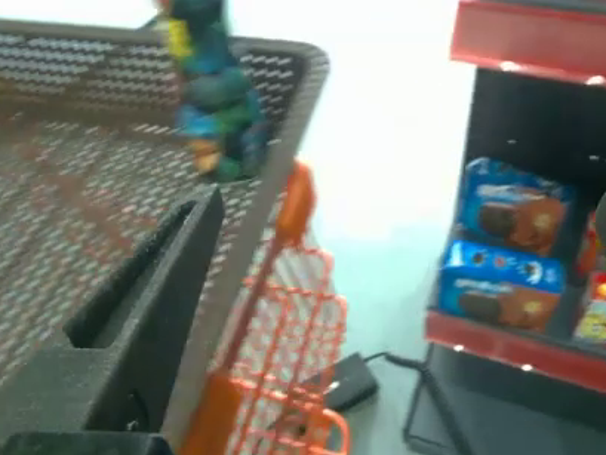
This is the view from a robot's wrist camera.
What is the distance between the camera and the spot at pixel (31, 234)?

About 0.396 m

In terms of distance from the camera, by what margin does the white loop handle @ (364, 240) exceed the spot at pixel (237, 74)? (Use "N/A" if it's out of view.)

N/A

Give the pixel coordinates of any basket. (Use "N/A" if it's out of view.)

(30, 228)

